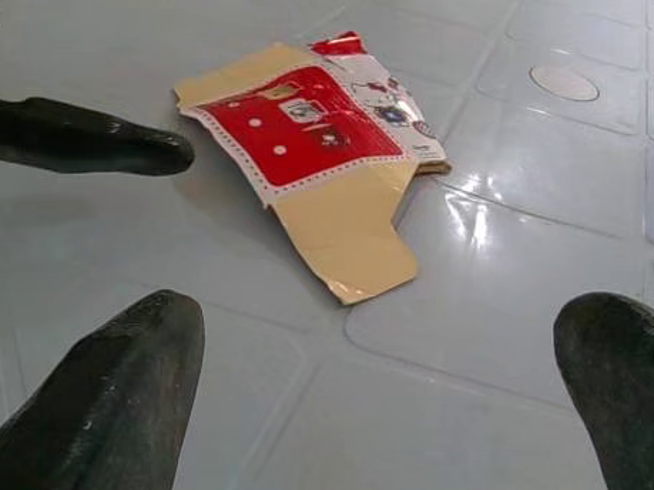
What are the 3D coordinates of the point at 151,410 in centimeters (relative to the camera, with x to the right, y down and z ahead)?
(-2.2, 2.1, 7.2)

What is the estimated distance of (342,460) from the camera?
16.0cm

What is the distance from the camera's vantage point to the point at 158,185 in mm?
235

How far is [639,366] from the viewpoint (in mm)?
77

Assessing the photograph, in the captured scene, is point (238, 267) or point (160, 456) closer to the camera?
point (160, 456)

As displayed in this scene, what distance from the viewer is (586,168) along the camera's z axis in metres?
0.305

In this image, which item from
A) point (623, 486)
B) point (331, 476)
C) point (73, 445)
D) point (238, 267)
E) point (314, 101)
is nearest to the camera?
point (73, 445)

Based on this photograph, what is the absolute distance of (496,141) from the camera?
12.21 inches

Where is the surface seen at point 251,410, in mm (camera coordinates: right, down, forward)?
(-22, 48, 167)

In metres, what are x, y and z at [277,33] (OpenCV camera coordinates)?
(-0.031, -0.131, 0.366)

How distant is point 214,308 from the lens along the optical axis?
0.633 ft

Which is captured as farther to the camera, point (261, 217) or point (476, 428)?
point (261, 217)

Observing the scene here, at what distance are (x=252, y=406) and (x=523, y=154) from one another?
20.9 cm

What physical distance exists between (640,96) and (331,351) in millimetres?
323

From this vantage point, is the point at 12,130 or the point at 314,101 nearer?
the point at 12,130

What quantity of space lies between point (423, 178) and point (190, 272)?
0.405 ft

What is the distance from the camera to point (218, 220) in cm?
22.6

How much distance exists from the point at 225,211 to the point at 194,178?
2.4 centimetres

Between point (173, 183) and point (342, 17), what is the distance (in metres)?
0.223

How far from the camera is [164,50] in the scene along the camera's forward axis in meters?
0.323

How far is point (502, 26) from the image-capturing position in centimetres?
44.7

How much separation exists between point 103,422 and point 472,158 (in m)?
0.259

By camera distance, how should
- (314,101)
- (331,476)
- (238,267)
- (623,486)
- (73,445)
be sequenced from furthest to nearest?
1. (314,101)
2. (238,267)
3. (331,476)
4. (623,486)
5. (73,445)
